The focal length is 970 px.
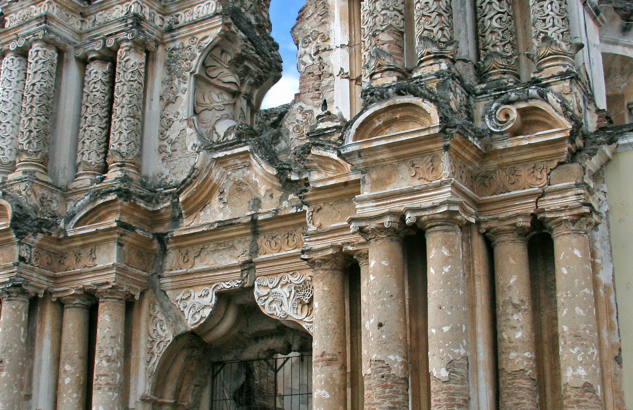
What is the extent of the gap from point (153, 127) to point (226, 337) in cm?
341

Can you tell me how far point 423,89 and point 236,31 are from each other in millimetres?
5132

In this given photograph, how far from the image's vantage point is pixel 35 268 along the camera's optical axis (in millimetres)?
12978

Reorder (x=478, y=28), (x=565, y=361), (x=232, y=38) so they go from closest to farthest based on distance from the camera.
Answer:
(x=565, y=361) → (x=478, y=28) → (x=232, y=38)

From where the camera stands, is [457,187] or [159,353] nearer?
[457,187]

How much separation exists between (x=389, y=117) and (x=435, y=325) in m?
2.25

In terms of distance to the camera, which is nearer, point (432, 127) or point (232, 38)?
point (432, 127)

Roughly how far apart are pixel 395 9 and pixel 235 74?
13.0 feet

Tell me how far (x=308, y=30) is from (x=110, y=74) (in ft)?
10.9

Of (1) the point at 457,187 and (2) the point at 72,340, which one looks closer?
(1) the point at 457,187

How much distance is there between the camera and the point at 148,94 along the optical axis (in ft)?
47.3

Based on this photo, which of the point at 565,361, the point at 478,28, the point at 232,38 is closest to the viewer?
the point at 565,361

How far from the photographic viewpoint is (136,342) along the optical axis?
1296 cm

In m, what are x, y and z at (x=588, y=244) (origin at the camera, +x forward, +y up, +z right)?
(9.61, -0.39, 2.71)

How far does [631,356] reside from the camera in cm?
972

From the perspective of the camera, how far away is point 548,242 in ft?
33.3

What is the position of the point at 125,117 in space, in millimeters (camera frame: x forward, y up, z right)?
(13811, 1256, -2729)

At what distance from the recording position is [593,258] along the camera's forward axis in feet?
32.5

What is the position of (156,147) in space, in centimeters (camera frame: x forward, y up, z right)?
(1417, 85, -234)

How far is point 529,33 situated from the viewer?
11.4 m

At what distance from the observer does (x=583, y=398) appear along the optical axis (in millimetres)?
9048

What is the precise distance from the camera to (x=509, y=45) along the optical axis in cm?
1106

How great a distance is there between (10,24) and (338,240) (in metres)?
7.11
